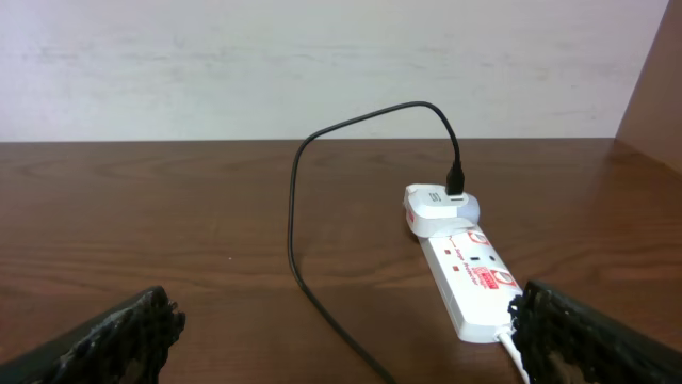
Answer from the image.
In three-dimensional space, how far apart are the socket @ <472, 280> and the white adapter @ <433, 209>, in mm?

about 76 millimeters

Tell me how far into the scene pixel <584, 162> sits, measured from the camera. Report lengths in mm.

about 534 millimeters

The white adapter @ <433, 209> is how far from the camera, in mm?

about 337 millimeters

Which has the larger distance to the camera, pixel <423, 99> or the socket @ <472, 280>?

pixel <423, 99>

In terms of depth, which comes first from the camera: pixel <268, 357> or pixel <49, 168>?

pixel <268, 357>

How far away does pixel <631, 35> sit from the point where this was shot, in mm?

about 561 millimeters

Estimate how far pixel <507, 26> lies from pixel <101, 296> in the physical scene. Report lengths in mm.

about 643 millimeters

how far between pixel <423, 99> and pixel <584, 162>
Report lengths in mm.

about 270 millimeters

